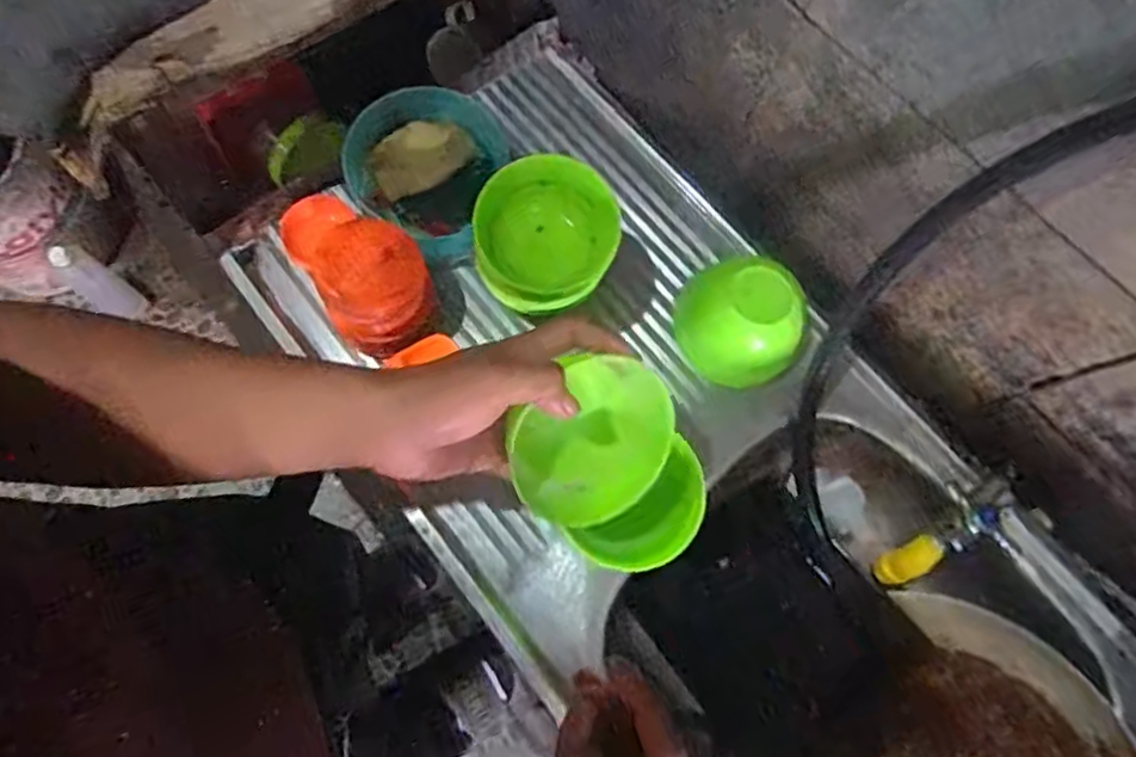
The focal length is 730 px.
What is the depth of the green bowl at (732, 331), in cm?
64.1
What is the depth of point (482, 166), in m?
0.64
